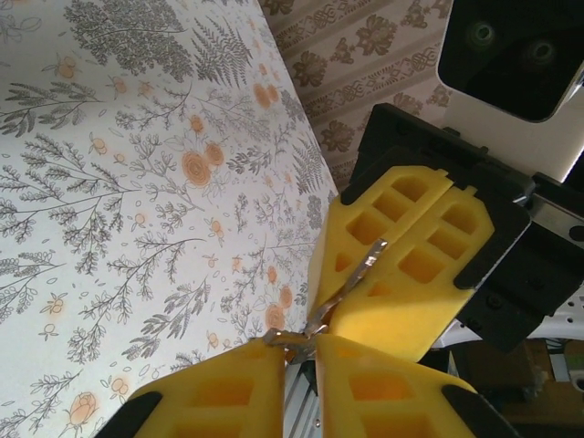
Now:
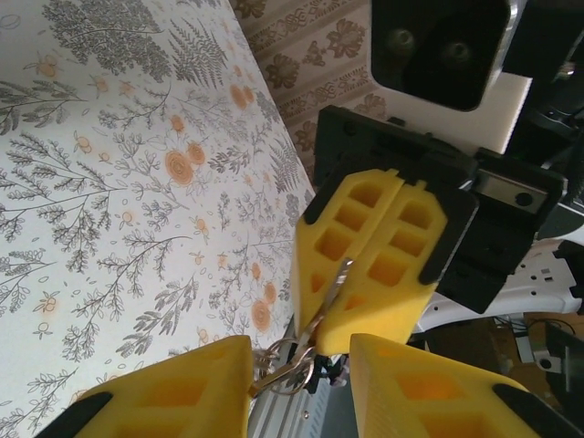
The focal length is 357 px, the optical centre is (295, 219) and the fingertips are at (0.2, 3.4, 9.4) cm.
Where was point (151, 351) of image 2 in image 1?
[157, 355]
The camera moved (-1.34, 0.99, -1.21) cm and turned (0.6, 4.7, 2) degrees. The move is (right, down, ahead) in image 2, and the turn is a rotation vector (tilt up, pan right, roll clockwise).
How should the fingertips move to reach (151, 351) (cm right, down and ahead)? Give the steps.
Same point in image 1: (157, 355)
Lens distortion: small
Corrected for the turn = (157, 355) rotated by (-0.6, -4.7, -2) degrees = (127, 370)
Shift in x = 127 - 151 = -24 px
Pixels from centre = 127 - 295 = -168 px
Depth = (focal length * move right - pixels from centre * move ahead) / shift = (357 * (-1.34) - (-168) * (-1.21)) / (-24) = (-478.38 - 203.28) / (-24) = -681.66 / (-24) = 28.4 cm
Right of the camera: about -11.6 cm
Down from the camera: about 10.6 cm
Offset = (right, down, depth) - fingertips = (-11.6, 10.6, 28.4) - (0.2, 3.4, 9.4) = (-11.8, 7.2, 19.0) cm
Would closing now pinch that exact spot? no
